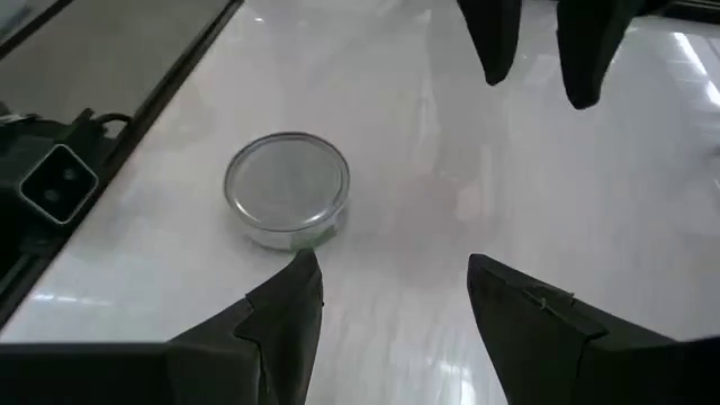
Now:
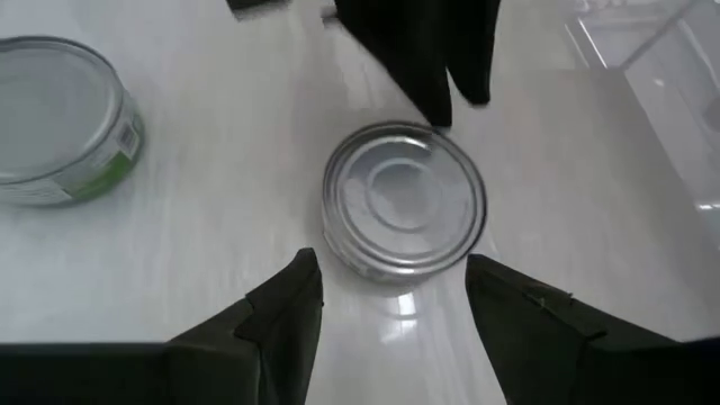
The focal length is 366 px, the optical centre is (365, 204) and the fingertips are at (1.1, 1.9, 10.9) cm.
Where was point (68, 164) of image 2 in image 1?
[303, 227]
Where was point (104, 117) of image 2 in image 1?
[332, 199]
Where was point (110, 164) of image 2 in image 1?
[324, 232]
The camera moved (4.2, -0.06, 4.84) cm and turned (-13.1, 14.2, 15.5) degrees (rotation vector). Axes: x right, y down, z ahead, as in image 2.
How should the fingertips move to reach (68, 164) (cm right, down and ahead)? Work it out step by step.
In image 1: (303, 227)
Lens distortion: small
Corrected for the turn = (303, 227) rotated by (13.1, -14.2, -15.5) degrees = (201, 172)
Parallax in x = 201 - 68 = 133 px
Pixels from centre = 201 - 365 = -164 px
Depth = (focal length * move right - pixels from centre * move ahead) / parallax = (366 * 4.2 - (-164) * 4.84) / 133 = (1537.2 - (-793.76)) / 133 = 2330.96 / 133 = 17.5 cm
Right of the camera: about -14.4 cm
Down from the camera: about -1.9 cm
From the fingertips = (right, down, depth) - fingertips = (-14.4, -1.9, 17.5) - (1.1, 1.9, 10.9) = (-15.5, -3.8, 6.6) cm
Would closing now pinch that exact spot? no
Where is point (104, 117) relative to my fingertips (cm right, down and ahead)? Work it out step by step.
In image 1: (332, 199)
Lens distortion: small
Corrected for the turn = (332, 199) rotated by (13.1, -14.2, -15.5) degrees = (223, 134)
Parallax in x = 223 - 104 = 119 px
Pixels from centre = 223 - 365 = -142 px
Depth = (focal length * move right - pixels from centre * move ahead) / parallax = (366 * 4.2 - (-142) * 4.84) / 119 = (1537.2 - (-687.28)) / 119 = 2224.48 / 119 = 18.7 cm
Right of the camera: about -13.6 cm
Down from the camera: about -4.5 cm
From the fingertips = (right, down, depth) - fingertips = (-13.6, -4.5, 18.7) - (1.1, 1.9, 10.9) = (-14.7, -6.4, 7.8) cm
Would closing now pinch that exact spot? no
